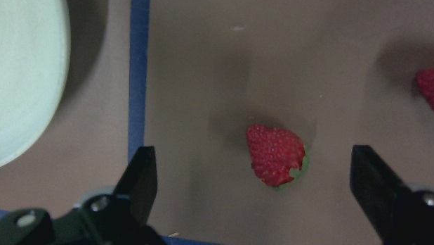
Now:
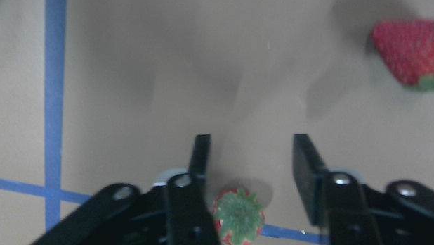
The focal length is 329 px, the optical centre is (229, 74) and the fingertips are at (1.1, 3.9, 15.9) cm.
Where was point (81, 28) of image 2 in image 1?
[158, 94]
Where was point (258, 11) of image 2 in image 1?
[310, 67]
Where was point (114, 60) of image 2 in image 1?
[185, 119]
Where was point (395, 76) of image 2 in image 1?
out of view
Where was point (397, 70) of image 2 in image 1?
out of view
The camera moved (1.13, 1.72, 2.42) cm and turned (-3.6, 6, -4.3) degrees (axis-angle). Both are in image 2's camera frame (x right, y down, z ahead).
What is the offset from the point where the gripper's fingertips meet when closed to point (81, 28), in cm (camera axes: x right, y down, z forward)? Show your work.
Match in image 1: (158, 94)
Lens distortion: small
With the camera's turn undone = (158, 94) rotated by (3.6, -6, 4.3) degrees = (121, 67)
Shift in x = 121 - 81 = 40 px
Pixels from centre = 121 - 229 = -108 px
Depth = (focal length * move right - pixels from centre * move ahead) / shift = (329 * 1.13 - (-108) * 2.42) / 40 = (371.77 - (-261.36)) / 40 = 633.13 / 40 = 15.8 cm
Right of the camera = (x - centre x) * depth / focal length = (81 - 229) * 15.8 / 329 = -7.1 cm
Down from the camera = (y - centre y) * depth / focal length = (28 - 74) * 15.8 / 329 = -2.2 cm
From the fingertips = (right, down, depth) - fingertips = (-7.1, -2.2, 15.8) - (1.1, 3.9, 15.9) = (-8.2, -6.1, -0.1) cm
Between the fingers? no
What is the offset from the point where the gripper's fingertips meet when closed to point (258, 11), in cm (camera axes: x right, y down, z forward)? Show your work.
Match in image 1: (310, 67)
Lens distortion: small
With the camera's turn undone = (310, 67) rotated by (3.6, -6, 4.3) degrees = (275, 51)
Shift in y = 51 - 11 = 40 px
Pixels from centre = 51 - 74 = -23 px
Depth = (focal length * move down - pixels from centre * move ahead) / shift = (329 * 1.72 - (-23) * 2.42) / 40 = (565.88 - (-55.66)) / 40 = 621.54 / 40 = 15.5 cm
Right of the camera = (x - centre x) * depth / focal length = (258 - 229) * 15.5 / 329 = 1.4 cm
Down from the camera = (y - centre y) * depth / focal length = (11 - 74) * 15.5 / 329 = -3.0 cm
From the fingertips = (right, down, depth) - fingertips = (1.4, -3.0, 15.5) - (1.1, 3.9, 15.9) = (0.3, -6.9, -0.4) cm
Between the fingers? no
